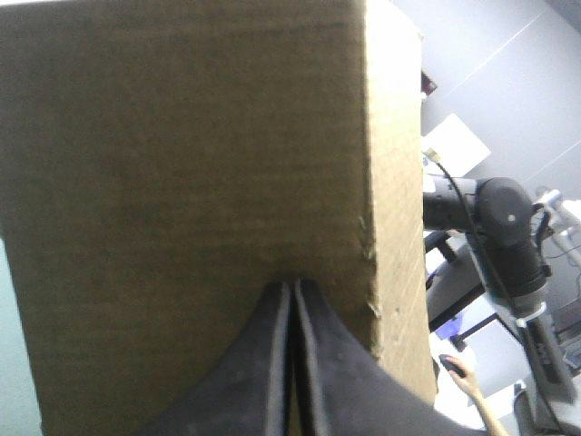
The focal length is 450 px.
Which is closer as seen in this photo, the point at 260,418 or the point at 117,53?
the point at 260,418

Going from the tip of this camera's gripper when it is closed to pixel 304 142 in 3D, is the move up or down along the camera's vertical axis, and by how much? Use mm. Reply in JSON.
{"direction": "up", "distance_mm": 45}

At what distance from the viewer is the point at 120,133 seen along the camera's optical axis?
117 mm

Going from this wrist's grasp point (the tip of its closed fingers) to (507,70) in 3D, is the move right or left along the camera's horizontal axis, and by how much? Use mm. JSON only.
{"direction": "right", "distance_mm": 1546}

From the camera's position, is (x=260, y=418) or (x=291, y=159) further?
(x=291, y=159)

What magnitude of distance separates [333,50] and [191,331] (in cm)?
8.5

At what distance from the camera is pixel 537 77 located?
316.8cm

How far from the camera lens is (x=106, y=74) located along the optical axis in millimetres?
113

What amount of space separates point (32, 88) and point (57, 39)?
15 mm

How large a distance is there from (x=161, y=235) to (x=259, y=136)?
0.127ft

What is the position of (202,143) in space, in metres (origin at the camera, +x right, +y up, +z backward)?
(-0.021, 0.013, -0.114)

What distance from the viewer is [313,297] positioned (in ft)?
0.34

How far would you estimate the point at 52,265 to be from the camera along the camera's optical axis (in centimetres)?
12.8

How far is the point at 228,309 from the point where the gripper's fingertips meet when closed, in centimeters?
1.8

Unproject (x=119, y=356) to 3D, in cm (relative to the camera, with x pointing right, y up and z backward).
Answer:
(-4.9, -4.7, -13.3)

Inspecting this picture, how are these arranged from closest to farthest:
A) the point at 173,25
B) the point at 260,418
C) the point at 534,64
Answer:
the point at 260,418 < the point at 173,25 < the point at 534,64

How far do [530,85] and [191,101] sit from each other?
3598 millimetres

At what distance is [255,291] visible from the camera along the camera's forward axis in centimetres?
12.3

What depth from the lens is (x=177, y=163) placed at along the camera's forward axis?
0.382 ft

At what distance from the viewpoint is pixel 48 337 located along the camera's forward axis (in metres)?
0.13

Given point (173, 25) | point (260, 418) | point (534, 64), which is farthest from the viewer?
point (534, 64)

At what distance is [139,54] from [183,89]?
14 mm

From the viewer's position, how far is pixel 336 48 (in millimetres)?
106

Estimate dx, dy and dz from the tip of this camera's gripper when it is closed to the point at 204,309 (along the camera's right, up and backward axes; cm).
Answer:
(-2.5, 0.0, -0.6)

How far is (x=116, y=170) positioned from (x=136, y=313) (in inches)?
1.64

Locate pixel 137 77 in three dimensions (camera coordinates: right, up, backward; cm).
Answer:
(-3.7, 2.9, -11.3)
